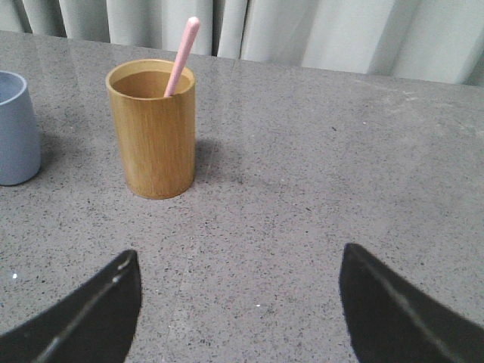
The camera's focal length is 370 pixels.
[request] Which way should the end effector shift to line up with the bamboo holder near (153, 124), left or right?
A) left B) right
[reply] A)
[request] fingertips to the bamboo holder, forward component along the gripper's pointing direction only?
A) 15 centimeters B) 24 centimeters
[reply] B)
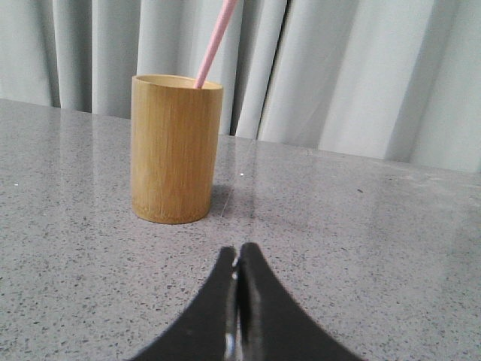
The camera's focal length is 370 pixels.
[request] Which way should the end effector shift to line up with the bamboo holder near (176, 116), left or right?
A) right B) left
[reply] B)
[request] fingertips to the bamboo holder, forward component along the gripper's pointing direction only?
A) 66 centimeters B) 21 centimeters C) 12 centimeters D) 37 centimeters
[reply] B)
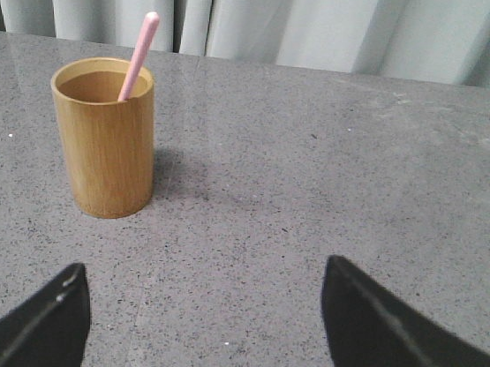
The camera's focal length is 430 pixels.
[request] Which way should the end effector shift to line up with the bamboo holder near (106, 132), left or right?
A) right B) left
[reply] B)
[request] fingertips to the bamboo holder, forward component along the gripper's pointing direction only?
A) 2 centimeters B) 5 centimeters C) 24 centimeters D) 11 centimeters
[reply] C)
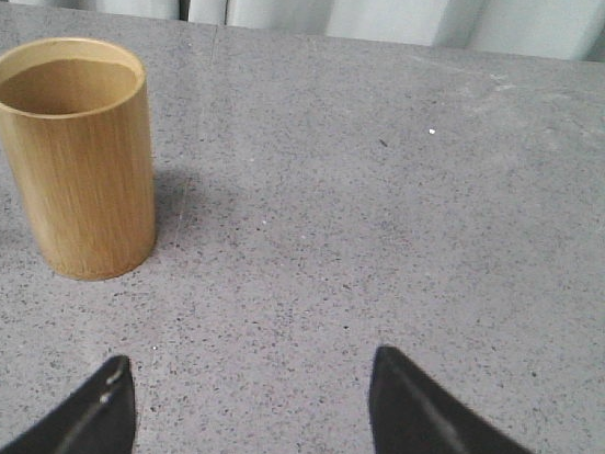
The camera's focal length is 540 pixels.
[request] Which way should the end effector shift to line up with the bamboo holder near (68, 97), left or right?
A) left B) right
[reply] A)
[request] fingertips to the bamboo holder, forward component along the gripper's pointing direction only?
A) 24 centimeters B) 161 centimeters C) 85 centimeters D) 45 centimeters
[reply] A)
